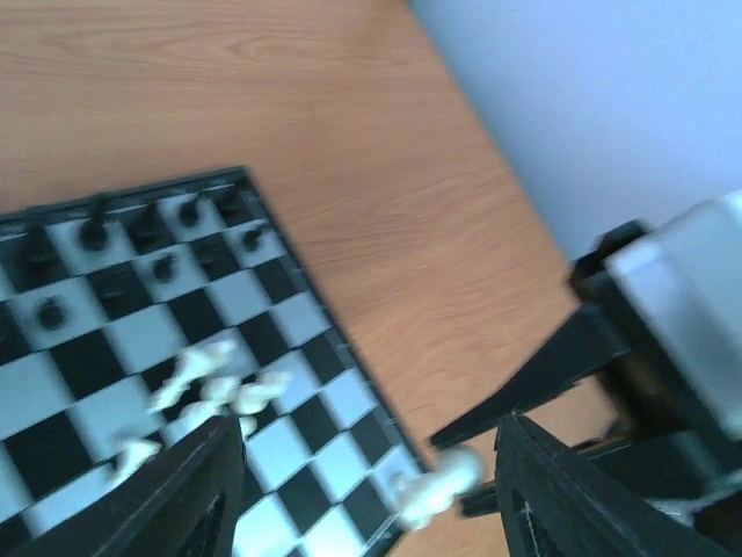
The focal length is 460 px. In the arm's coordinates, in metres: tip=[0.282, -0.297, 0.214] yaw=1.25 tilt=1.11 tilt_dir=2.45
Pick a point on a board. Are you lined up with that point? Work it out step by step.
Board: at (86, 359)
Going straight down, the gripper lands at: (155, 507)
Gap right in the picture ≈ -0.049 m
Gap up in the picture ≈ 0.066 m
Picture right, in the arm's axes = (cos(yaw), sin(yaw)) = (cos(1.25), sin(1.25)) = (0.315, 0.949)
Picture up, in the arm's axes = (-sin(yaw), cos(yaw)) = (-0.949, 0.315)
Move = gap right × picture right + gap up × picture up = -0.049 × (0.315, 0.949) + 0.066 × (-0.949, 0.315) = (-0.078, -0.026) m
Target = tip + move = (0.282, -0.297) + (-0.078, -0.026) = (0.204, -0.323) m
Distance to move = √((-0.078)² + (-0.026)²) = 0.082 m
Lined up (within 0.02 m)? 0.082 ≥ 0.02, so no
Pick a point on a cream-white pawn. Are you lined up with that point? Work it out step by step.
Cream-white pawn: at (426, 496)
Going straight down, the gripper lands at: (155, 507)
Gap right in the picture ≈ 0.050 m
Gap up in the picture ≈ -0.004 m
Picture right, in the arm's axes = (cos(yaw), sin(yaw)) = (cos(1.25), sin(1.25)) = (0.315, 0.949)
Picture up, in the arm's axes = (-sin(yaw), cos(yaw)) = (-0.949, 0.315)
Move = gap right × picture right + gap up × picture up = 0.050 × (0.315, 0.949) + (-0.004) × (-0.949, 0.315) = (0.020, 0.046) m
Target = tip + move = (0.282, -0.297) + (0.020, 0.046) = (0.302, -0.251) m
Distance to move = √(0.020² + 0.046²) = 0.050 m
Lined up (within 0.02 m)? 0.050 ≥ 0.02, so no
